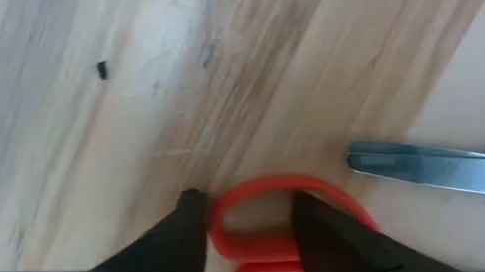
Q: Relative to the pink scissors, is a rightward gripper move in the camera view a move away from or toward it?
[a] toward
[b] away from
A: a
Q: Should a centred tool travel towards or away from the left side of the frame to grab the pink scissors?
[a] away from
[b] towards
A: a
